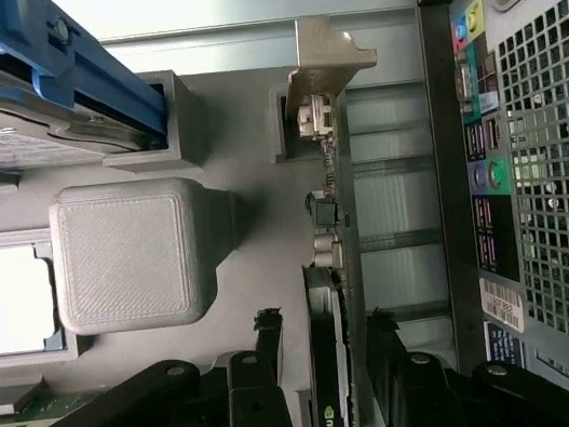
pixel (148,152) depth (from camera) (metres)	0.179
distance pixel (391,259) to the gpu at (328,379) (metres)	0.095
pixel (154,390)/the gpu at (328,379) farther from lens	gpu at (328,379)
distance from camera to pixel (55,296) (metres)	0.210
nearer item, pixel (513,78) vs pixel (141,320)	pixel (141,320)
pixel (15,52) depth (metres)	0.078
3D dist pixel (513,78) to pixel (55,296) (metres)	0.226
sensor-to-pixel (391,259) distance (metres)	0.228
